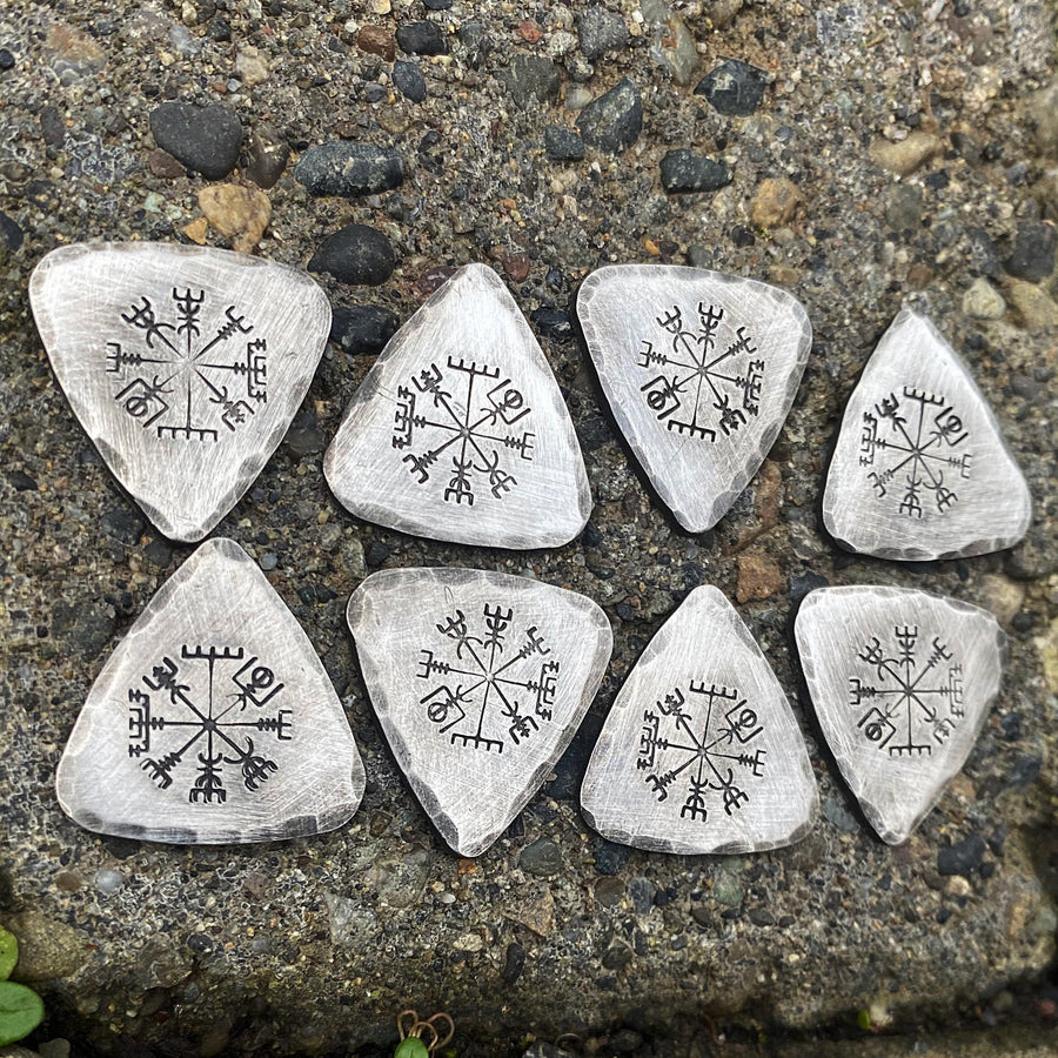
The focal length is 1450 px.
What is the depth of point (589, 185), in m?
0.159
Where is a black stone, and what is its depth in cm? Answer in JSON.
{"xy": [349, 169], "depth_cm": 14.9}
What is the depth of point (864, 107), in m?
0.169
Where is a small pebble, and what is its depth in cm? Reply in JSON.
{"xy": [199, 136], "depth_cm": 14.5}
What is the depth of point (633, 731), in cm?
15.4
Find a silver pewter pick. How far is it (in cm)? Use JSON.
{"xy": [213, 720], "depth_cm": 14.2}
